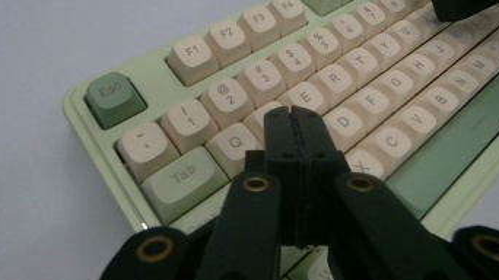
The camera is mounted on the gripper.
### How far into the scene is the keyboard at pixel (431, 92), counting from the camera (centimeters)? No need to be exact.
15 centimeters

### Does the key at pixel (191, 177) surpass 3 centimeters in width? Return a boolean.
false

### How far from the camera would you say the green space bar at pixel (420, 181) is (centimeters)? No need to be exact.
12 centimeters

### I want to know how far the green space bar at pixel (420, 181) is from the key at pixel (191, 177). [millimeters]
89 millimeters

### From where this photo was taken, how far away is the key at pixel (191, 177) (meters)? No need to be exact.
0.11 meters

